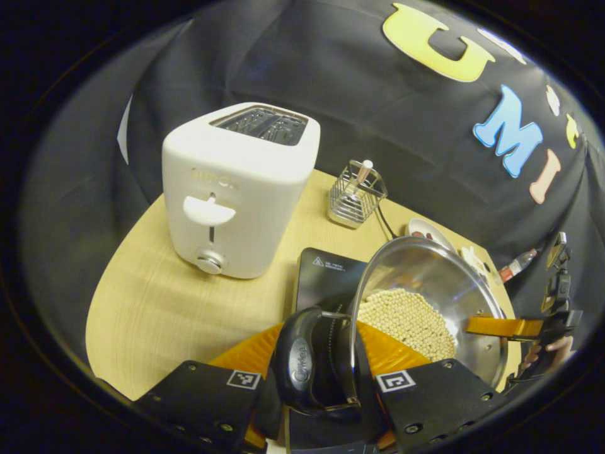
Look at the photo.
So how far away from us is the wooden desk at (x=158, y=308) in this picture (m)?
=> roughly 0.171 m
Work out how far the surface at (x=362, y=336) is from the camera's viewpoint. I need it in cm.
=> roughly 10.9 cm
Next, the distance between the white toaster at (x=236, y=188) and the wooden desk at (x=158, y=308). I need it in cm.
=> roughly 18.7 cm
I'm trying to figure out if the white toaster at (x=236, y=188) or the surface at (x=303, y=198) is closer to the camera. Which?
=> the white toaster at (x=236, y=188)
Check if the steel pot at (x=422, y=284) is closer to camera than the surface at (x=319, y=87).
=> yes
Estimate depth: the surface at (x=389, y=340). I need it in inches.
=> roughly 3.9 in
